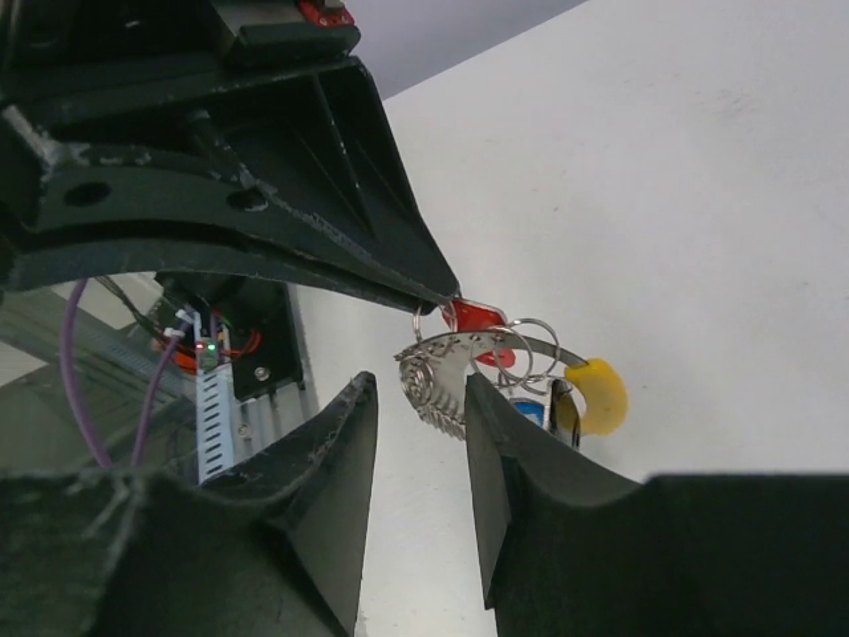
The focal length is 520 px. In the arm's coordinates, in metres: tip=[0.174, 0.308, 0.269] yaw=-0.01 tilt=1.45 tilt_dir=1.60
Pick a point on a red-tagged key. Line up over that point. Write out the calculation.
Red-tagged key: pixel (475, 317)
Spot straight below the gripper: (539, 536)
Offset right in the image ≈ 0.012 m, ignoring height (the point only appears left of the landing spot because of the viewpoint)
Offset up in the image ≈ 0.035 m
Image right, in the arm's axes = (cos(yaw), sin(yaw)) = (cos(-0.01), sin(-0.01)) = (1.000, -0.010)
Image up, in the arm's axes = (-sin(yaw), cos(yaw)) = (0.010, 1.000)
Move = offset right × image right + offset up × image up = 0.012 × (1.000, -0.010) + 0.035 × (0.010, 1.000) = (0.012, 0.035) m
Target = tip + move = (0.174, 0.308) + (0.012, 0.035) = (0.186, 0.343) m
Distance to move = √(0.012² + 0.035²) = 0.037 m
Lined up to begin with (within 0.02 m)? 0.037 ≥ 0.02, so no
